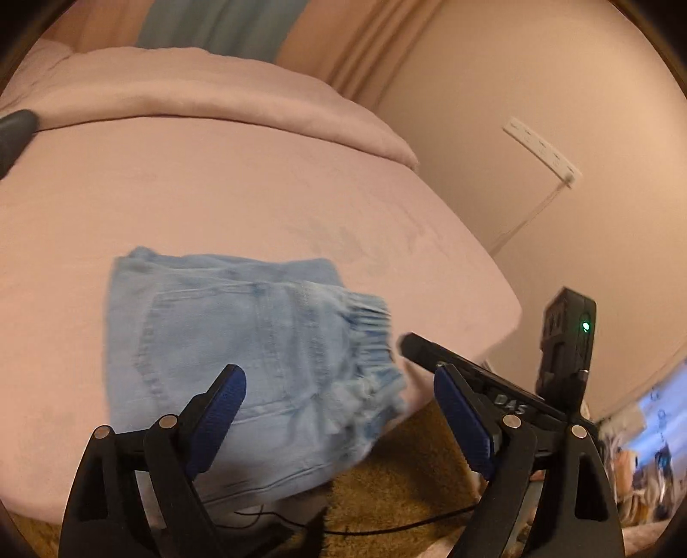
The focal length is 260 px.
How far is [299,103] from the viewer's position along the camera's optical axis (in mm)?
584

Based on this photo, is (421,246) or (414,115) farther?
(414,115)

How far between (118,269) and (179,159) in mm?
281

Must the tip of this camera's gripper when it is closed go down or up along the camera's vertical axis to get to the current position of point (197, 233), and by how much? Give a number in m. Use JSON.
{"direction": "up", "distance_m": 0.102}

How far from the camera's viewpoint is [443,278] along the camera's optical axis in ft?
1.50

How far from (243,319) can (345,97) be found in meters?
1.62

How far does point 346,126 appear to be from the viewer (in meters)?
0.67

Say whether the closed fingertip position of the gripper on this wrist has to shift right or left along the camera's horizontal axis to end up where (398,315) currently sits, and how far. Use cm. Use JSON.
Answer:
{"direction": "right", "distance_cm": 7.1}

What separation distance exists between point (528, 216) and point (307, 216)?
984 millimetres

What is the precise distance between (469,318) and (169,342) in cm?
43.2

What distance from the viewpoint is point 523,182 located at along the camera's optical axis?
855mm

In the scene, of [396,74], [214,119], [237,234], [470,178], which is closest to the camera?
[237,234]

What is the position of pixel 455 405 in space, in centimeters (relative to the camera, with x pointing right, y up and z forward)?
(4.3, -4.3, 8.7)

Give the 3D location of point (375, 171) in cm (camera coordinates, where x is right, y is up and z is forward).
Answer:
(8.8, 33.4, 67.5)

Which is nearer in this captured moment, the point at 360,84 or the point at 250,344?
the point at 250,344

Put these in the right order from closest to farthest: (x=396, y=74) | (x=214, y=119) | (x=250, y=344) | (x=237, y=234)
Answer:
(x=250, y=344) → (x=237, y=234) → (x=214, y=119) → (x=396, y=74)

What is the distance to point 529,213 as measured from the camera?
867mm

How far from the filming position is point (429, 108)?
111.1 centimetres

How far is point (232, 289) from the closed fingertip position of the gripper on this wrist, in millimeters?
119

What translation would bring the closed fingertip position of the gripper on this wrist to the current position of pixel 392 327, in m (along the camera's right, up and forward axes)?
(0.060, -0.008, 0.182)

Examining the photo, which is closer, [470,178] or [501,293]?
[501,293]

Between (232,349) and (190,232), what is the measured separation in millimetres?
165

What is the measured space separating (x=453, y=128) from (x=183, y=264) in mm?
1336

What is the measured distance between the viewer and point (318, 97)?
75.0 centimetres

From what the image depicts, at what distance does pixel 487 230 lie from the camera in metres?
1.03

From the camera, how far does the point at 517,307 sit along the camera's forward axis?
582 mm

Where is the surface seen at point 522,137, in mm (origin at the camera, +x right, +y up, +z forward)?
(774, 665, 799)
